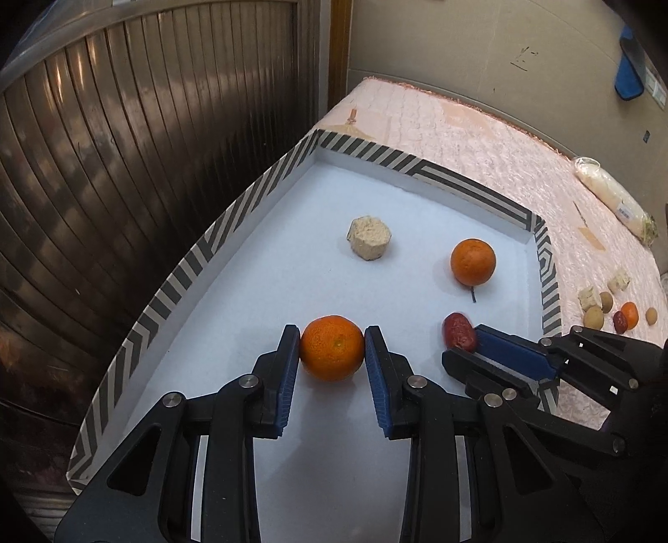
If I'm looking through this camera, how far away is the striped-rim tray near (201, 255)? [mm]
135 mm

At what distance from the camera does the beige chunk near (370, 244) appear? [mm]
161 mm

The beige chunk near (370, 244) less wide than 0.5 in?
No

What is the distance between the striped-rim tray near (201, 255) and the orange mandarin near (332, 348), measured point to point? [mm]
91 mm

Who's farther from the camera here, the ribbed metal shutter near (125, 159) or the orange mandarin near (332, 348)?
The ribbed metal shutter

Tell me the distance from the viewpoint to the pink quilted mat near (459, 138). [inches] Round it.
12 in

